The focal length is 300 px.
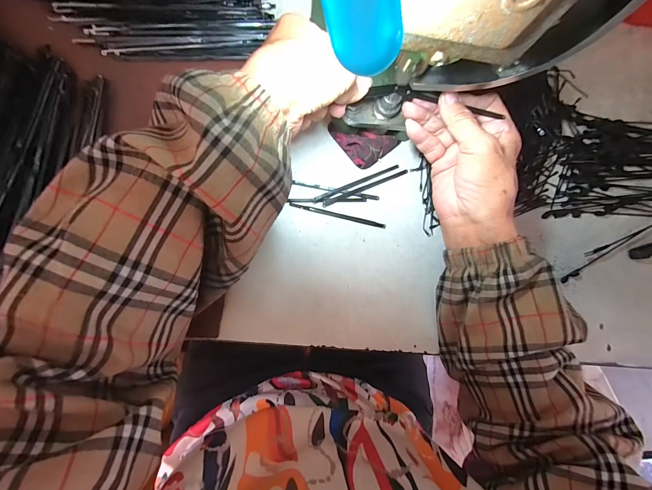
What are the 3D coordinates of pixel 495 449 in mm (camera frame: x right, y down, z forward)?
(138, 168, 247)

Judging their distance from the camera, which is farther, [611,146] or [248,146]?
[611,146]

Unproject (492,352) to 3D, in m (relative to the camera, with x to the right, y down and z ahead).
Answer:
(0.134, 0.086, 0.241)

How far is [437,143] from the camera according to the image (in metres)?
0.277

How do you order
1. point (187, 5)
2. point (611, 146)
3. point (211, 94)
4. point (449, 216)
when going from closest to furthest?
1. point (211, 94)
2. point (449, 216)
3. point (187, 5)
4. point (611, 146)

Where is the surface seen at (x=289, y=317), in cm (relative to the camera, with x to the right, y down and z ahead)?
(-3.5, 7.0, 28.9)

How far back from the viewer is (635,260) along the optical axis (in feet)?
1.129

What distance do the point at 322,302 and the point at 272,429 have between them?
12.3 centimetres

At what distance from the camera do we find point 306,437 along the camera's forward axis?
29.1 cm

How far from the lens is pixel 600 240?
34.5cm

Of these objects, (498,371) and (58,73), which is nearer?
(498,371)

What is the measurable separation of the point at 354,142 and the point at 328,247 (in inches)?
4.34

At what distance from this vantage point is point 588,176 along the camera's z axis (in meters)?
0.348

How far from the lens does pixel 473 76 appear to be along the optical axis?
8.90 inches

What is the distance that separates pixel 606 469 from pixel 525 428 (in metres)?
0.047

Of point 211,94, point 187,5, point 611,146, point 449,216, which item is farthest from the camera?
point 611,146

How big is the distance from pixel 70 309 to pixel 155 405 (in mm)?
66

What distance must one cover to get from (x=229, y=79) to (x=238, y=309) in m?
0.192

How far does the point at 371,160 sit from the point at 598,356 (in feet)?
1.065

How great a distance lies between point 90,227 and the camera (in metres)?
0.157

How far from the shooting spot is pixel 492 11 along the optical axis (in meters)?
0.143

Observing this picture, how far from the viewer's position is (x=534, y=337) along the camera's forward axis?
0.748 feet

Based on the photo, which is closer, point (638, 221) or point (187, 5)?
point (187, 5)
